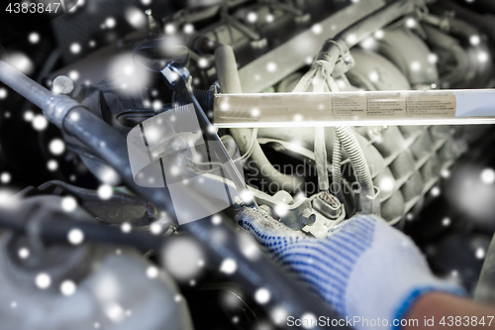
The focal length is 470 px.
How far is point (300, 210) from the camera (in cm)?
48.6
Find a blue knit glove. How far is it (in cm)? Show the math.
Position in the image: (352, 267)
Opposite edges: (238, 219), (461, 292)
Span in the image = sqrt((461 - 238)**2 + (292 - 219)**2) = 235 px
Real span ~ 18.0 cm
Depth = focal length * real span / span in the image = 470 * 18.0 / 235 = 36.0 cm
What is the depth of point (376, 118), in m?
0.444
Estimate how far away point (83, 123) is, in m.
0.401
